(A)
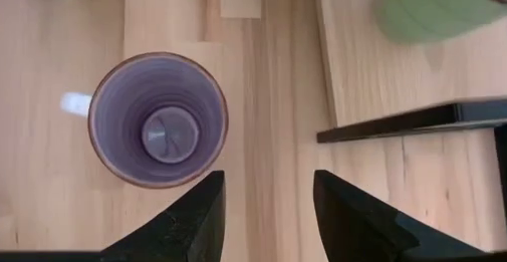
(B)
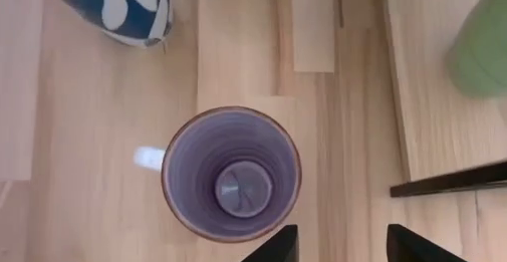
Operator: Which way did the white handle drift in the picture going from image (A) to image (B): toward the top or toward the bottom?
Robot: toward the bottom
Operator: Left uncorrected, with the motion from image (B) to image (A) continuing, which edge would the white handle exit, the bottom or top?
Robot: top
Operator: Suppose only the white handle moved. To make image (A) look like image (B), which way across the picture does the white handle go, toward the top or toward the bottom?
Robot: toward the bottom
